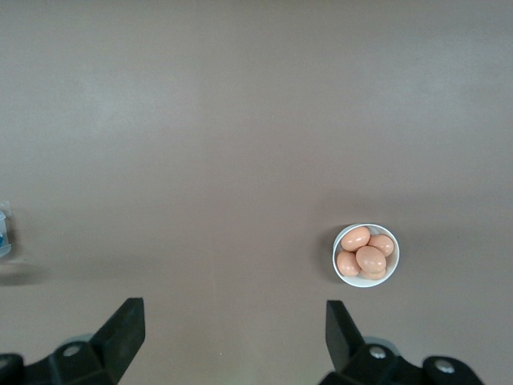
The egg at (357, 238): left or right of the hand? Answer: right
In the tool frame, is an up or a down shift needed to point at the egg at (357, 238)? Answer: down
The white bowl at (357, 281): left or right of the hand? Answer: right
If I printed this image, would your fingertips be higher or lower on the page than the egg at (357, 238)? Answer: lower
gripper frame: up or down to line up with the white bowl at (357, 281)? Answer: down
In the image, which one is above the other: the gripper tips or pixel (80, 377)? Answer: the gripper tips
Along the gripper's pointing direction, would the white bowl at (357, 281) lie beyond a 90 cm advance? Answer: no
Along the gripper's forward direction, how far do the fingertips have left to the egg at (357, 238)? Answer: approximately 0.372 m
